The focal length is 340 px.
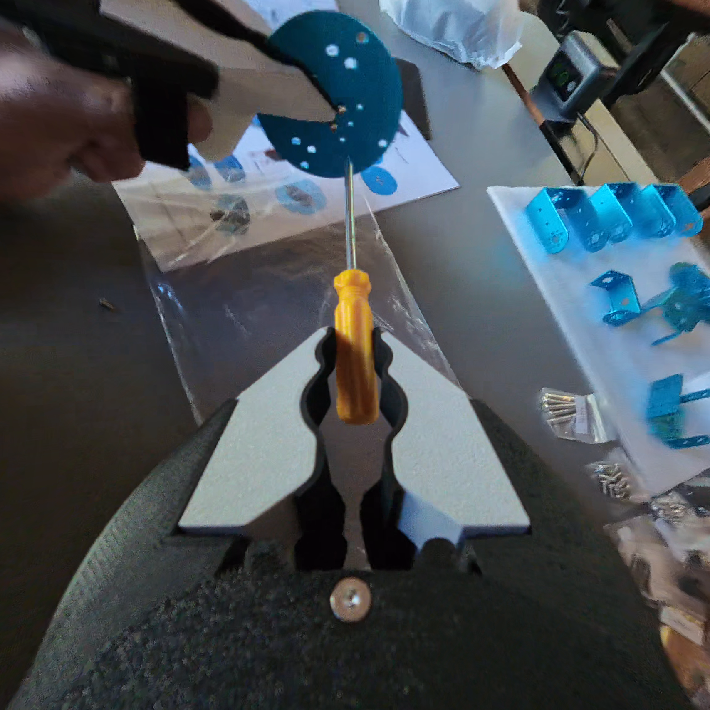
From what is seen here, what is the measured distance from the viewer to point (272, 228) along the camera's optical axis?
25.8 centimetres

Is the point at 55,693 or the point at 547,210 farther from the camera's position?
the point at 547,210

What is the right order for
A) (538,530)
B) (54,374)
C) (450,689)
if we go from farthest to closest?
(54,374) > (538,530) > (450,689)

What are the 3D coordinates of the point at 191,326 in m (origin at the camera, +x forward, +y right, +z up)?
(0.209, -0.102, 0.017)

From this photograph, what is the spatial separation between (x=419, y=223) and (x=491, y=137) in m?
0.190

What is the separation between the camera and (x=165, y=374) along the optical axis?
0.193 m

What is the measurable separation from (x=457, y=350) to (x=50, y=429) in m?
0.252

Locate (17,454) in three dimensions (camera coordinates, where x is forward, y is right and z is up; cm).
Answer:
(15.9, -16.2, -4.8)

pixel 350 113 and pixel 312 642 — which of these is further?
pixel 350 113

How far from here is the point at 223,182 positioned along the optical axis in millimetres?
262

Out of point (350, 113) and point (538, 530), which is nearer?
point (538, 530)

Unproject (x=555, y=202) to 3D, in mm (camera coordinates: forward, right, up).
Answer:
(356, 209, 158)

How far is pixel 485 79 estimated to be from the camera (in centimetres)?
45.1

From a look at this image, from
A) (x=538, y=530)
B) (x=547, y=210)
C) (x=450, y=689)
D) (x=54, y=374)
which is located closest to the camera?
(x=450, y=689)

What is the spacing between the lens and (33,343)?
181 millimetres

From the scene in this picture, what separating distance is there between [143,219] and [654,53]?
192.8 centimetres

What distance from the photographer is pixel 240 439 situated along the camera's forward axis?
0.082 metres

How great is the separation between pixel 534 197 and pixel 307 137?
250mm

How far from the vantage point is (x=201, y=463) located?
75 mm

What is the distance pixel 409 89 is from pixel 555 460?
411mm

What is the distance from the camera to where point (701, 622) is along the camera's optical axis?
215 millimetres

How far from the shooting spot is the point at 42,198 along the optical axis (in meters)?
0.217

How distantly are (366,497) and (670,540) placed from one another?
233mm
